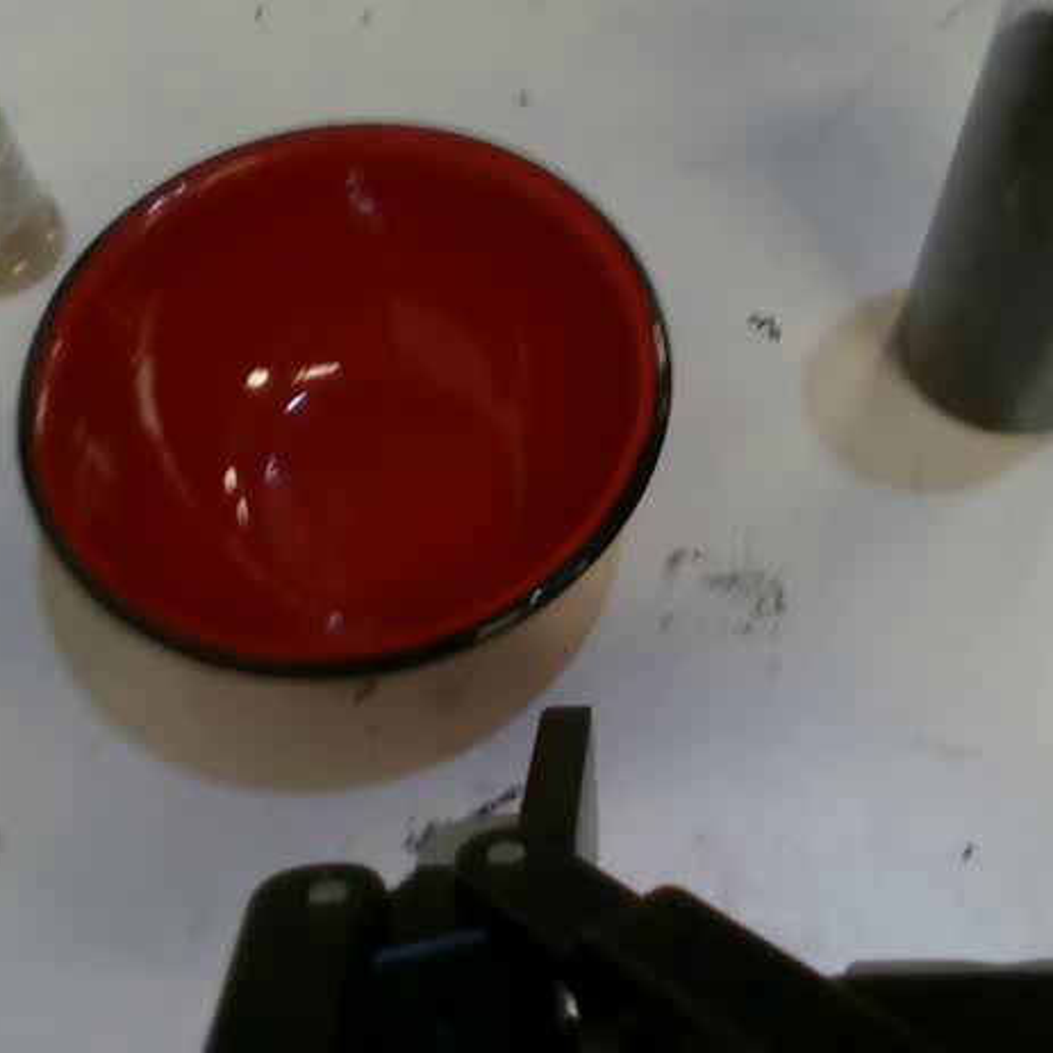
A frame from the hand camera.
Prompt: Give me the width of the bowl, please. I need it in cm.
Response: roughly 15.4 centimeters

